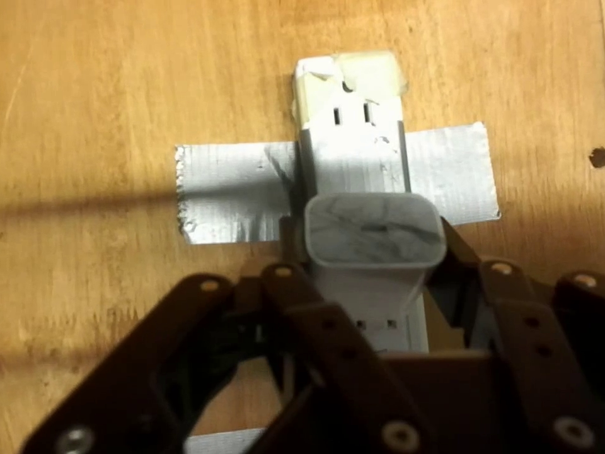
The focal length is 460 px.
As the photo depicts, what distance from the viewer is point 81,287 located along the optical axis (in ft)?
0.74

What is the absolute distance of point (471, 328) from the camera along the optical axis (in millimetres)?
133

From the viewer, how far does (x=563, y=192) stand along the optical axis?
0.24 meters

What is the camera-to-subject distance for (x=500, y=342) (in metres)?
0.09

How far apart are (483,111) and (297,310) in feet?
0.59

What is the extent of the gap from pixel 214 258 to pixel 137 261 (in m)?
0.04

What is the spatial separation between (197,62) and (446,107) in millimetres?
127

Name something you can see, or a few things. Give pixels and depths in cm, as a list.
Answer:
- strip (354, 129): 20.4 cm
- white charging adaptor (374, 227): 14.0 cm

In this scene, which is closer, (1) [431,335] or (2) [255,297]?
(2) [255,297]

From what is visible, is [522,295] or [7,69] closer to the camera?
[522,295]

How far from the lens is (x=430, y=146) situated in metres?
0.23

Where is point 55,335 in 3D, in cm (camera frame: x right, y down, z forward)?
(-12.1, 5.3, 22.4)

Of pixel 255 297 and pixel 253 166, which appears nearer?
pixel 255 297

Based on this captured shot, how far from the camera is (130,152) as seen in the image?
8.98 inches

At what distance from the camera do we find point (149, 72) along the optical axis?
9.07 inches

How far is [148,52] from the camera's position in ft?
0.76

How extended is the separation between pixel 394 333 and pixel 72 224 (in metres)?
0.16

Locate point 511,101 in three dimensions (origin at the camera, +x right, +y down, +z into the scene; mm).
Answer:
(105, -63, 237)
